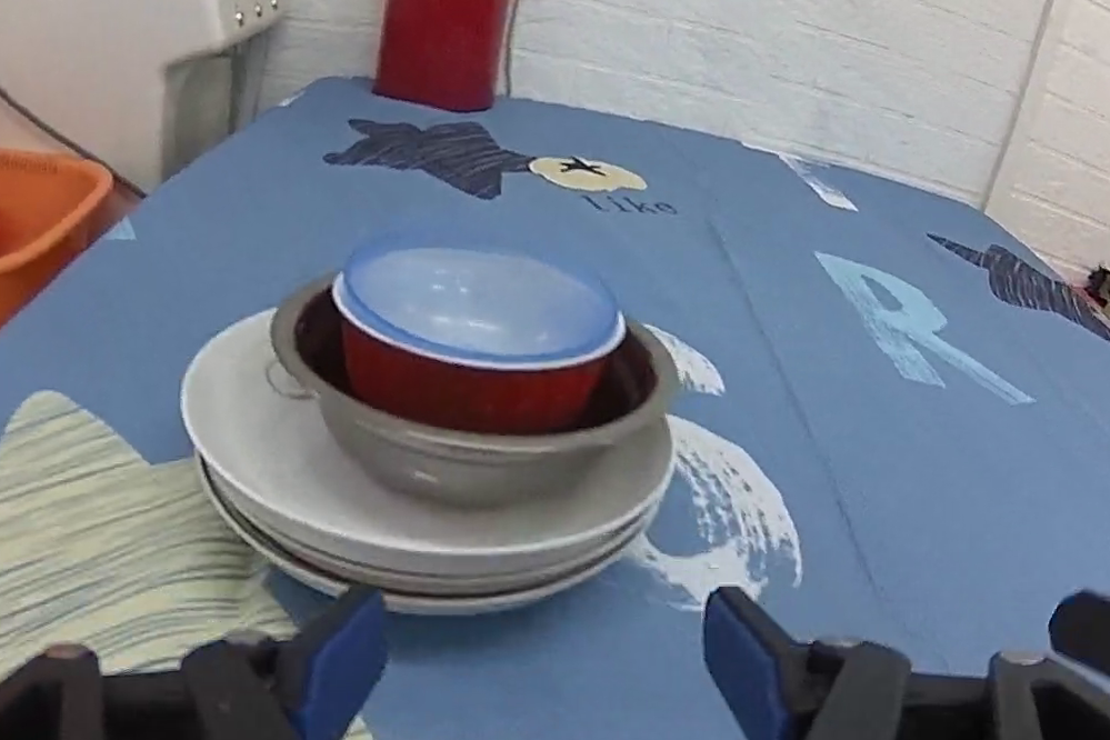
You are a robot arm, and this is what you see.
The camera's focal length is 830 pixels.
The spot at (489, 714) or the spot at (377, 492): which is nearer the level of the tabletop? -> The spot at (489, 714).
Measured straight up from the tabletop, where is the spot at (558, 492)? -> 42 mm.
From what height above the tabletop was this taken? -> 213 mm.
